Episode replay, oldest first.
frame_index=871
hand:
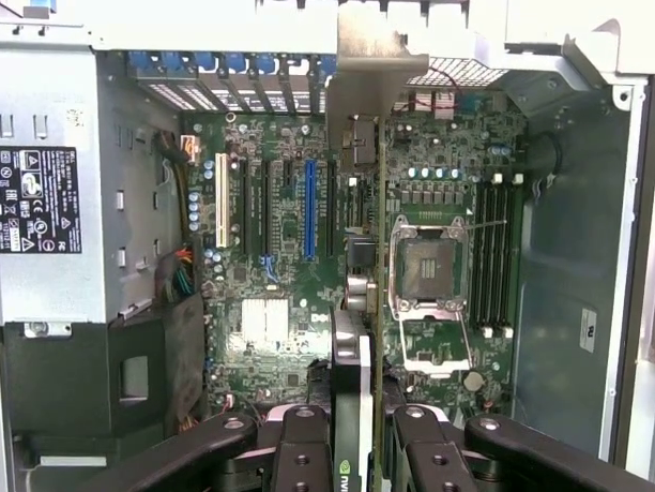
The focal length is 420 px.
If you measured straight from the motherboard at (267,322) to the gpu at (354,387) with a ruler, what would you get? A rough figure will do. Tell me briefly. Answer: roughly 0.29 metres
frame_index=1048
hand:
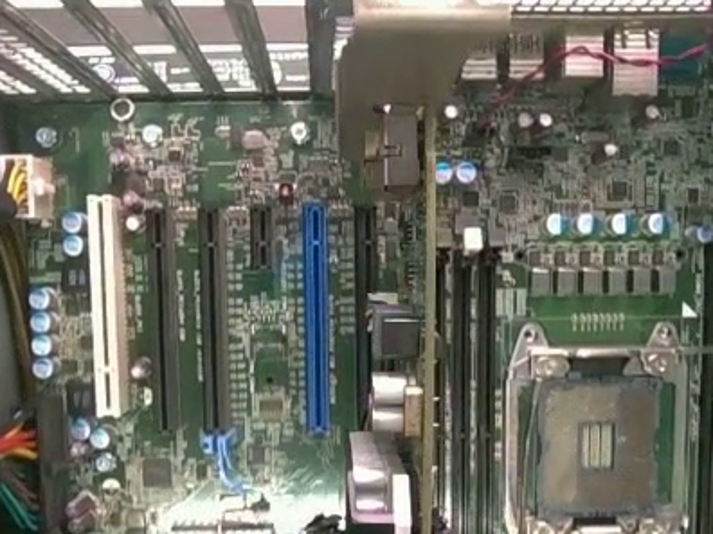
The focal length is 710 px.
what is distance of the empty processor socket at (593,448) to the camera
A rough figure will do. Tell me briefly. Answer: 0.29 metres.
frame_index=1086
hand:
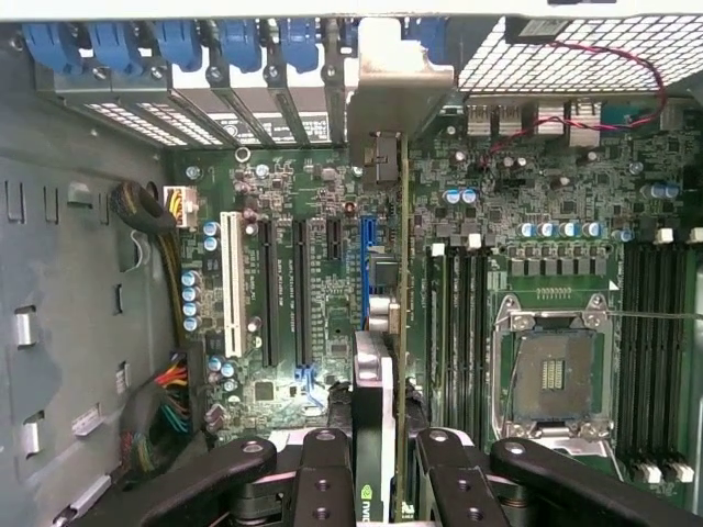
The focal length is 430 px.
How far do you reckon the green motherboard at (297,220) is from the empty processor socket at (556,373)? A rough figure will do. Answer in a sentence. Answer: The distance is about 0.19 metres.
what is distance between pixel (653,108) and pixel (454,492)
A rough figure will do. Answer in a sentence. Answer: My estimate is 0.26 metres.
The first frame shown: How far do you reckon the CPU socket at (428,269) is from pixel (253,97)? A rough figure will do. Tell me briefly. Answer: About 0.22 metres.
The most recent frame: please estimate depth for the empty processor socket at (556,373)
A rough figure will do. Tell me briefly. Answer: Approximately 0.27 metres.
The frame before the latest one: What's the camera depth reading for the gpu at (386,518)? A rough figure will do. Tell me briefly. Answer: Somewhere near 0.12 metres.
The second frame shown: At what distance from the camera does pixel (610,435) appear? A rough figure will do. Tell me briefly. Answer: Close to 0.29 metres.
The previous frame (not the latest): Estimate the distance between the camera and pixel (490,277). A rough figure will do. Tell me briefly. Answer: 0.28 metres, roughly.
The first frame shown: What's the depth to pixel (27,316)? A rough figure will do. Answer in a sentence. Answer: Pixel (27,316) sits about 0.26 metres away.
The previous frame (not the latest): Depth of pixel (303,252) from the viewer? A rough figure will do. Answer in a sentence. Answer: That's 0.28 metres.
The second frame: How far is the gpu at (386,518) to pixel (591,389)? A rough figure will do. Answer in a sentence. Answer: That's roughly 0.19 metres.
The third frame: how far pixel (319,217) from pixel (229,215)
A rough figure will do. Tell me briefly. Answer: roughly 0.05 metres
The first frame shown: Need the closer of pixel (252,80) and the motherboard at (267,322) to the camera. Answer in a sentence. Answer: It's pixel (252,80).
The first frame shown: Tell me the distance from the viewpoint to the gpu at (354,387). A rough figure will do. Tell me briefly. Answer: Close to 0.13 metres.
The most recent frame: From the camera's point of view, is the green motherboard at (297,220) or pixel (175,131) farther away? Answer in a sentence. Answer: The green motherboard at (297,220) is deeper.
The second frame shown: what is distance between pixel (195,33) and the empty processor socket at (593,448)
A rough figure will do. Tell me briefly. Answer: Around 0.22 metres.
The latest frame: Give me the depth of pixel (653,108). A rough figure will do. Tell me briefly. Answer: About 0.24 metres from the camera.
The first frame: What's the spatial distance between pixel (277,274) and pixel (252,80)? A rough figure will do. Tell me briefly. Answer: Approximately 0.18 metres.
